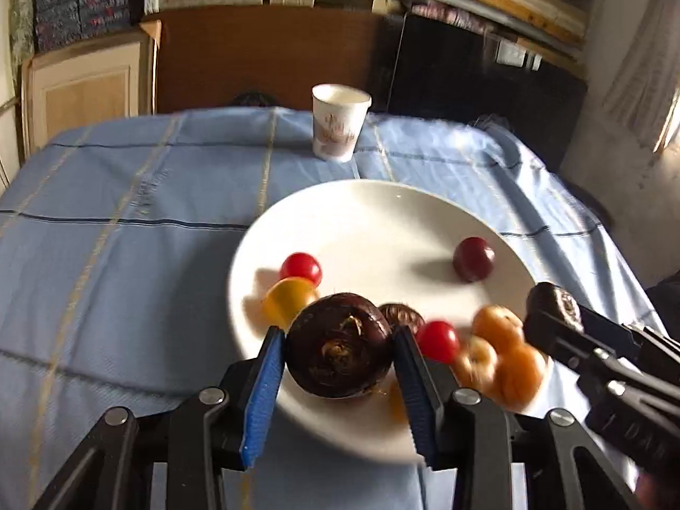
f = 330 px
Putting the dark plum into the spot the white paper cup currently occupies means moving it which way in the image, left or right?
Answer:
left
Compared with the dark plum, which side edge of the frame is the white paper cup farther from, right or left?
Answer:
right
